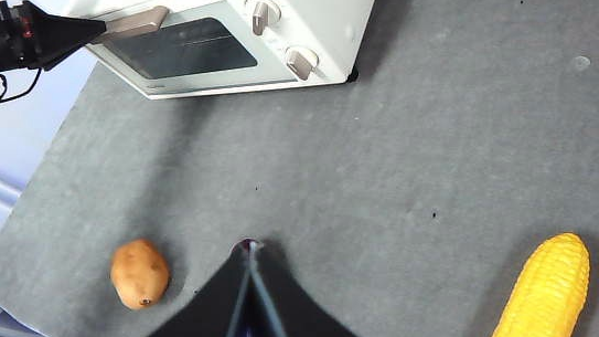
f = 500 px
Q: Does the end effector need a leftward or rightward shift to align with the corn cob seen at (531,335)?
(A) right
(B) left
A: (A)
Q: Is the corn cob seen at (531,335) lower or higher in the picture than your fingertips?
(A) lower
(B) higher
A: (A)
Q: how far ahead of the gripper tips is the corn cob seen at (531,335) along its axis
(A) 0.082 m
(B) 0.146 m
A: (B)
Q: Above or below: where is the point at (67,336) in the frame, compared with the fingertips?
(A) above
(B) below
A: (B)
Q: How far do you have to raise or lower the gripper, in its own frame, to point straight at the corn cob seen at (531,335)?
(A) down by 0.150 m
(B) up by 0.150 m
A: (A)
